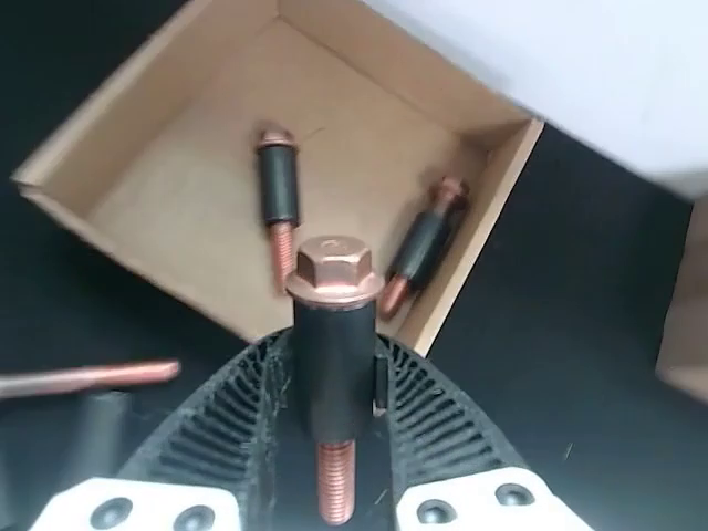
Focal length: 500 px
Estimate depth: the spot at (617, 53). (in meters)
0.247 m
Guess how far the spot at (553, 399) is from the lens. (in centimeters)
25.9 cm
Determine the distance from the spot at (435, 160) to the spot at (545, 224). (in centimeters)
7.3 cm
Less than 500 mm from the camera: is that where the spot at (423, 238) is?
yes
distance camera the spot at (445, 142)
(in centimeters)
29.0 cm
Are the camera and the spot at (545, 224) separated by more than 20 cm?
yes
